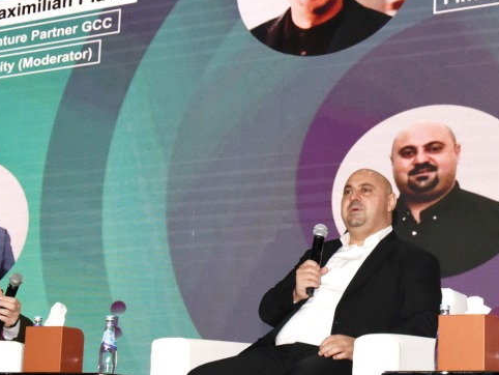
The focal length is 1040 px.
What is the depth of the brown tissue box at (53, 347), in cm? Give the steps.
Endpoints: (23, 349), (83, 349)
Physical span ≈ 19.0 cm
Span in the image = 83 - 23 = 60 px
Depth = focal length * physical span / span in the image = 1040 * 19.0 / 60 = 329.3 cm
